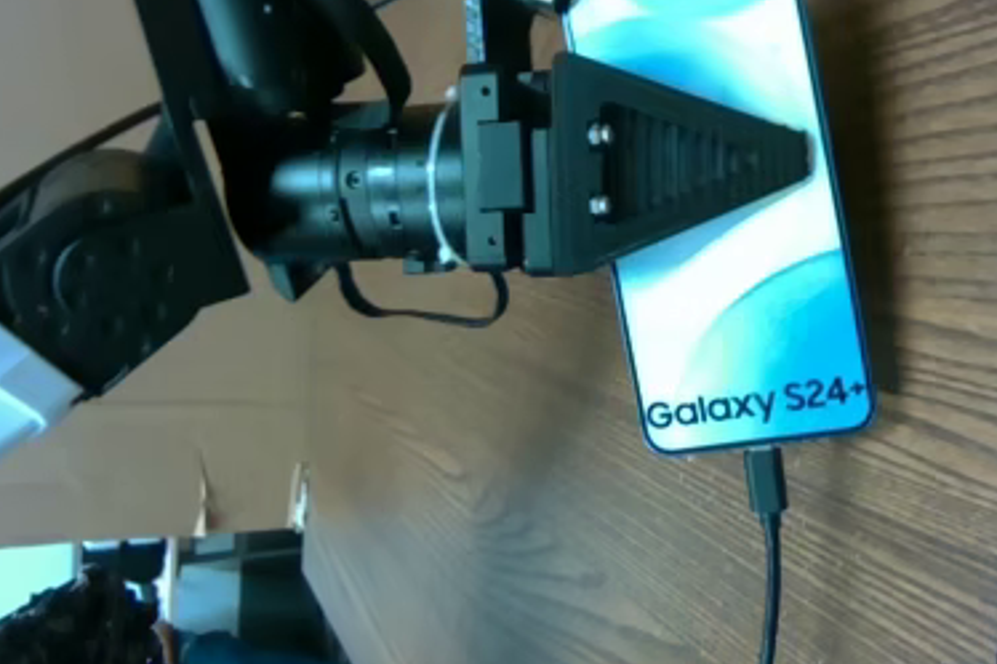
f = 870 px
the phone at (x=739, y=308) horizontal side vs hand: right
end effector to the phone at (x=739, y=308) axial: 17.5 cm
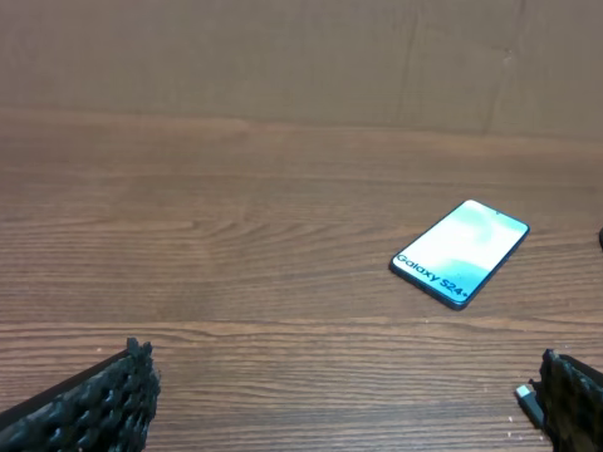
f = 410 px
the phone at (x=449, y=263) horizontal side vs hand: right
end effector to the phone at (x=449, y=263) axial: 24.5 cm
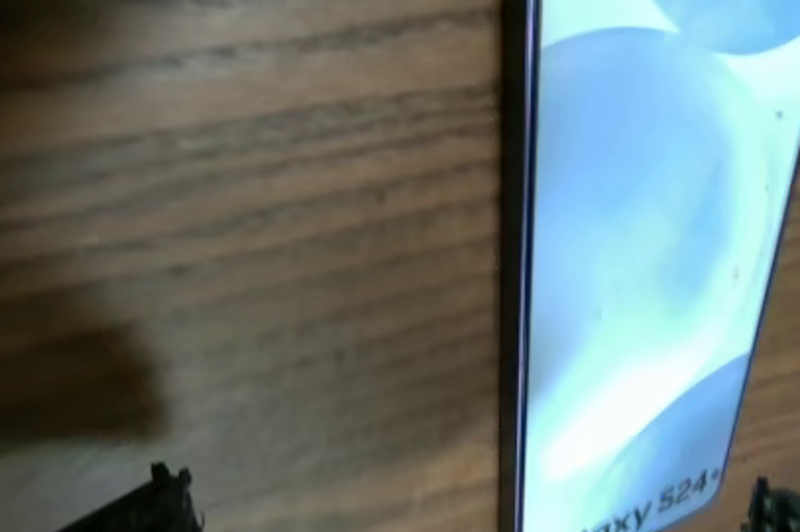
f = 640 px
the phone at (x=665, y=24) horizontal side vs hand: right
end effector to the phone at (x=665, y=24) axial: 4.9 cm
